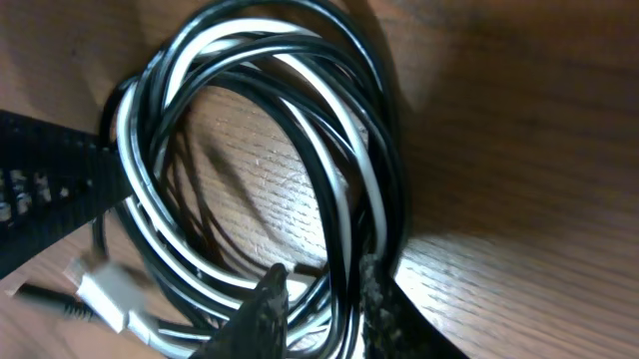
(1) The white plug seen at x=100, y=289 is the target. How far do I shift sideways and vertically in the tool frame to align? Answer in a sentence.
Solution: In the end effector's frame, pointing the fingers straight at the white plug seen at x=100, y=289 calls for a shift of 10.4 cm left and 4.2 cm down.
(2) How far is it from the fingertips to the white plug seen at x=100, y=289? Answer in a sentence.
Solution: From the end effector fingertips to the white plug seen at x=100, y=289 it is 12.2 cm.
